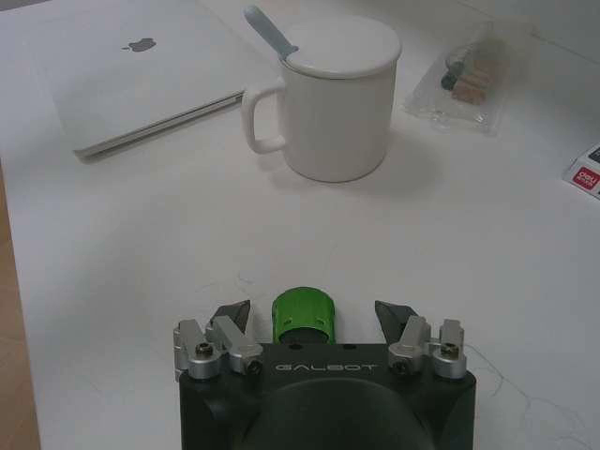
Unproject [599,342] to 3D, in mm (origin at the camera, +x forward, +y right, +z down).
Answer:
(212, 178, 68)

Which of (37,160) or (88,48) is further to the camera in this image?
(88,48)

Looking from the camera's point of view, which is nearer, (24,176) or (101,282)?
(101,282)

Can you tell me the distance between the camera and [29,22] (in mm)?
511

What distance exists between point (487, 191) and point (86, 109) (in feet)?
1.231

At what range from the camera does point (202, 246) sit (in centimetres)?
26.5

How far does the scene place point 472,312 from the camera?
22.7cm

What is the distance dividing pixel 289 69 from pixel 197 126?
0.471 ft

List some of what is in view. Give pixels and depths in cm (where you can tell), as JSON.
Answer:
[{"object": "clear packet", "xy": [464, 79]}, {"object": "white mug", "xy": [337, 94], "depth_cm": 23.9}, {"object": "tiny green toy car", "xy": [302, 318], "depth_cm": 20.8}, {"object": "laptop", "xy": [142, 76], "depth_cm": 39.1}]

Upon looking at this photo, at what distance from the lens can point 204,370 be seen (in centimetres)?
11.8

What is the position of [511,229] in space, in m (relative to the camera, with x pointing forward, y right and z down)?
(0.265, 0.157, 0.001)

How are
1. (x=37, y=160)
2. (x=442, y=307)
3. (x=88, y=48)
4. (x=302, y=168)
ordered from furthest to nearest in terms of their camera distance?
(x=88, y=48) > (x=37, y=160) > (x=302, y=168) > (x=442, y=307)

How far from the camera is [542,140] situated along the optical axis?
323mm

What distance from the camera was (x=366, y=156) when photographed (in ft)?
0.935

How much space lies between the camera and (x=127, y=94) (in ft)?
1.219

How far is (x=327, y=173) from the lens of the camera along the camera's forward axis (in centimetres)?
29.1

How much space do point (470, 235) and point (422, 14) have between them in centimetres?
36.9

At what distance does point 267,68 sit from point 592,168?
0.307 metres
